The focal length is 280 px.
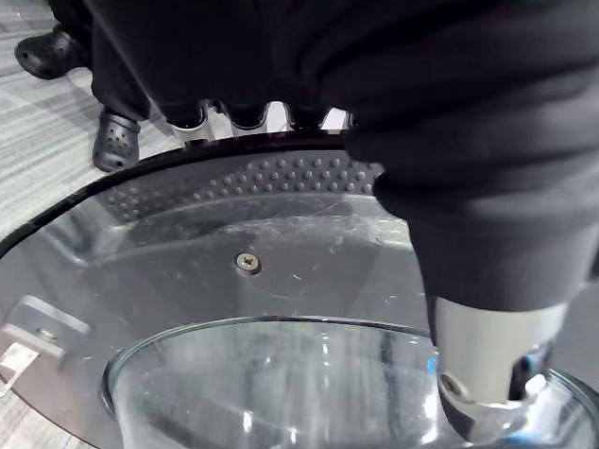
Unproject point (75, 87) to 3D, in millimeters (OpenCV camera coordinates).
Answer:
(-584, -356, 771)

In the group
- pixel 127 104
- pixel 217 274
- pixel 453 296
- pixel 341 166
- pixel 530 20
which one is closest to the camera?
pixel 530 20

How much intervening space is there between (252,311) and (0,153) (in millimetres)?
714

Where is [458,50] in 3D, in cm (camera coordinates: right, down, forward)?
(2.6, -2.8, 4.6)

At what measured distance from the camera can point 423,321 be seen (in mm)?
131

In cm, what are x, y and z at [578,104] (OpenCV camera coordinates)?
(4.4, -1.9, 4.4)

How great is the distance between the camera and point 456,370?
7.0 cm

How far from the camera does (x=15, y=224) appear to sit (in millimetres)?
515

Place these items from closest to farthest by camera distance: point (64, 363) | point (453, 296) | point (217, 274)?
1. point (453, 296)
2. point (217, 274)
3. point (64, 363)

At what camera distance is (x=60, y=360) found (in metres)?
0.172

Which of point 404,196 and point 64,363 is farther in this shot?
point 64,363

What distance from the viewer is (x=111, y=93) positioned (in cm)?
69.9

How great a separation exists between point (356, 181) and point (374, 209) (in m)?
0.012

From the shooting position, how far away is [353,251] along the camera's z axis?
0.114 meters

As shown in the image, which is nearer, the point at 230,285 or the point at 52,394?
the point at 230,285

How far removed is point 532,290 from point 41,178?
2.566 feet

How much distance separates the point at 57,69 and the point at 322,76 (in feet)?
3.063

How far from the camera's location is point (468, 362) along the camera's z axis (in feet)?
0.219

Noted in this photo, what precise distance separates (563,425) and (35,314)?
298mm

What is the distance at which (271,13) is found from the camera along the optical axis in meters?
0.055

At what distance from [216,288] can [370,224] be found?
0.080 m

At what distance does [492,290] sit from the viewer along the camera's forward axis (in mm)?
55

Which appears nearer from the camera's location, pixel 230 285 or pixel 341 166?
pixel 341 166
